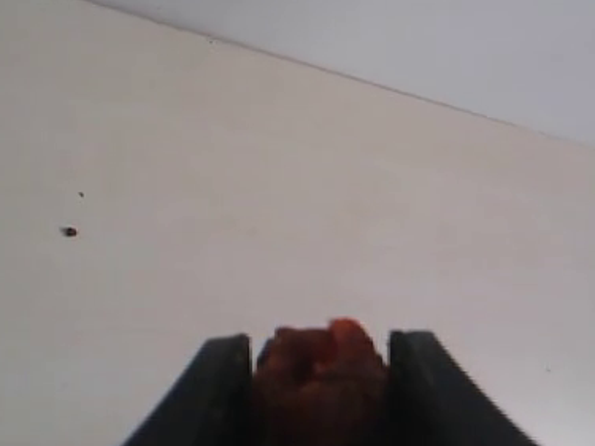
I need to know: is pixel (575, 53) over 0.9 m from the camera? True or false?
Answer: False.
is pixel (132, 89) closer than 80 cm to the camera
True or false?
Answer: True.
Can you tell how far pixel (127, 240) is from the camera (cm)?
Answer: 32.9 cm.
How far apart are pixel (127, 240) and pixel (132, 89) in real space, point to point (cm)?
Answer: 7.4 cm.
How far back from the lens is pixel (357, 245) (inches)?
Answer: 16.4 in.
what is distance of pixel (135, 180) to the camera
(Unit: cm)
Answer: 34.2 cm.
